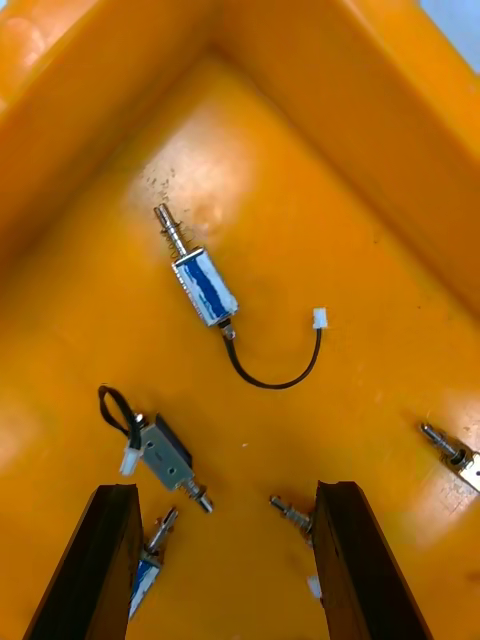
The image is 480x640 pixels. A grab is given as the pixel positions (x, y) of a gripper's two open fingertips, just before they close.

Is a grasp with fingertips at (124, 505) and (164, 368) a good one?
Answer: Yes

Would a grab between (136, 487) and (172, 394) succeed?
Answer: Yes

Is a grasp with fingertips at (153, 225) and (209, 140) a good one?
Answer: No

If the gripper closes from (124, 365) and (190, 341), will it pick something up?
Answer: No

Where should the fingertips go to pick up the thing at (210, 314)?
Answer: [[167, 307], [242, 263]]

